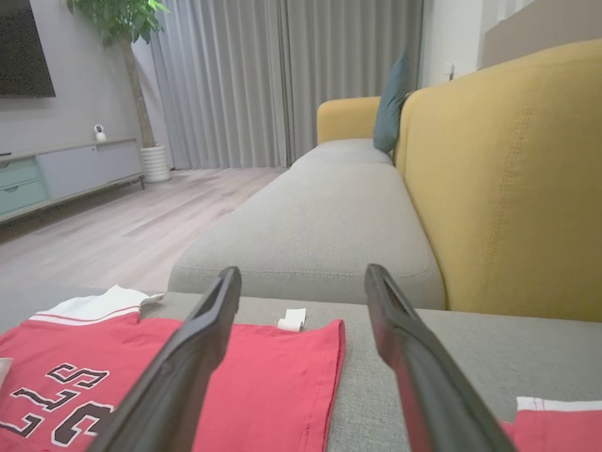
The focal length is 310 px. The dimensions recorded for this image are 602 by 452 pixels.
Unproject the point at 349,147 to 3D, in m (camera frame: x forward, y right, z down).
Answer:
(2.102, 0.323, -0.520)

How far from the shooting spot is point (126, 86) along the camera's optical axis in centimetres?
325.0

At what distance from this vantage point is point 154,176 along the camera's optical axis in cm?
339.9

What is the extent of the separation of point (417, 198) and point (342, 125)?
191.6 centimetres

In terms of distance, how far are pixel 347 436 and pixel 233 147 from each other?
399.1 centimetres

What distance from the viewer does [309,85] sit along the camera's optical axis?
355.7cm

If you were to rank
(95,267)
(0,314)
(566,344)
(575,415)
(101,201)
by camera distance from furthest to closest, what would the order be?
(101,201)
(95,267)
(0,314)
(566,344)
(575,415)

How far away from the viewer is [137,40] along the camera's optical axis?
3.371m

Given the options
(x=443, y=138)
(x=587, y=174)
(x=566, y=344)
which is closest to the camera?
(x=566, y=344)

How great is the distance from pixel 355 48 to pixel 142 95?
226.7cm

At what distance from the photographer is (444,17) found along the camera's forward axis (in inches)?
88.59

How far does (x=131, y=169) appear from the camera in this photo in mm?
2930

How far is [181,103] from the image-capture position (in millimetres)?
3899

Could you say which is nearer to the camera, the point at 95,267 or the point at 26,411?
the point at 26,411

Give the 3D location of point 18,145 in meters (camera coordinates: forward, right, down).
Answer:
(2.186, -2.032, -0.579)

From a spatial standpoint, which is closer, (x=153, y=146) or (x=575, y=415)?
(x=575, y=415)

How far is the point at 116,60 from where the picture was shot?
3.112 metres

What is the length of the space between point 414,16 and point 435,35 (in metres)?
0.817

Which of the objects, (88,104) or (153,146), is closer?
(88,104)

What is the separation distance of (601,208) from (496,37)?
4.137 ft

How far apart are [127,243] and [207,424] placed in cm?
175.2

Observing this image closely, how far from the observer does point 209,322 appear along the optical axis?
0.266ft

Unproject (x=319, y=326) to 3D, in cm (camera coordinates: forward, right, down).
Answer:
(35.3, 2.2, 11.7)
